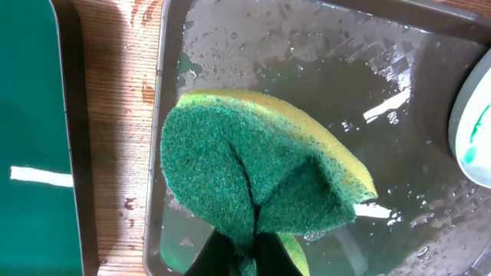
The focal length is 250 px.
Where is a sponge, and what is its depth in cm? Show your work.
Pixel: (263, 173)
Edges: (179, 99), (324, 230)
Size in pixels = √((324 - 179)² + (230 - 99)²) = 195 px
Real size ≈ 6.1 cm
Depth = focal length · real size / size in pixels = 250 · 6.1 / 195 = 7.8 cm
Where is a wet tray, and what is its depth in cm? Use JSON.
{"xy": [367, 61], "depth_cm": 19.5}
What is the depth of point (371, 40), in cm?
19.0
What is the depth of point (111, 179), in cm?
21.1
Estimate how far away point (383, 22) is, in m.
0.186
